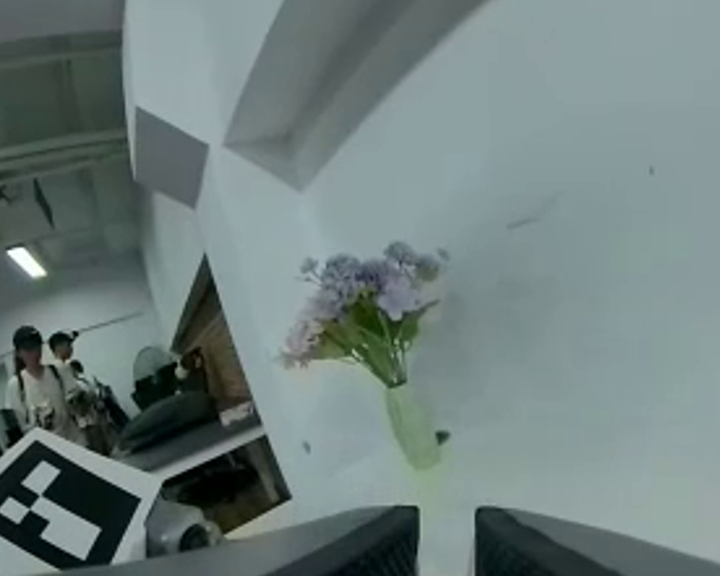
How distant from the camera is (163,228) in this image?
106.02 inches

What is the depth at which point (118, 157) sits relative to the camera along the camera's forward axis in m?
3.181

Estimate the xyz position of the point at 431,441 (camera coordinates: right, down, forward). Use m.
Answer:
(0.099, 0.223, 0.538)

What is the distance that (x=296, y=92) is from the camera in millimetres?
841

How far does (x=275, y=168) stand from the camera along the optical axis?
101.4 centimetres

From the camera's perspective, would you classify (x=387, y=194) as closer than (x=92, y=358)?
Yes

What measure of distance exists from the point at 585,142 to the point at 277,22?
1.742 feet

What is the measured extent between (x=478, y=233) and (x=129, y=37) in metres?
1.035

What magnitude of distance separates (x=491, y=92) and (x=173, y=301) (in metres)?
3.234

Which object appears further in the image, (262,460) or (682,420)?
(262,460)

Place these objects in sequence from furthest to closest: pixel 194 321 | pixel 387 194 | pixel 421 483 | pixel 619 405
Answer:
pixel 194 321 → pixel 387 194 → pixel 421 483 → pixel 619 405

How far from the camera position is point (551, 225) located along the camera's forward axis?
441 mm

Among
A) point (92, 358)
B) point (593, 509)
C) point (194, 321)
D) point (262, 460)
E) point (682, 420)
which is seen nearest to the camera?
point (593, 509)

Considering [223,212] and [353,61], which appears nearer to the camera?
[353,61]

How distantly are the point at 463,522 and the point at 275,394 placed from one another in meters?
0.681

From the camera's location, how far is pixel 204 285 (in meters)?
2.261

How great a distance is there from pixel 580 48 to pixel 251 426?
1641 millimetres

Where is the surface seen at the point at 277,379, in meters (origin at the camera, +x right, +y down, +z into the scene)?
(-0.195, 0.209, 0.915)

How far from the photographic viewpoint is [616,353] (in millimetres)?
391

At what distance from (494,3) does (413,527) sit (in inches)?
22.57

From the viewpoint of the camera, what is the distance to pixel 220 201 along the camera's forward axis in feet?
3.218

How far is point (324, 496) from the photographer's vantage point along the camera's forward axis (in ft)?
1.903

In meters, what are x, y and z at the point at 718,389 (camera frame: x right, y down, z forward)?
(0.360, 0.100, 0.289)
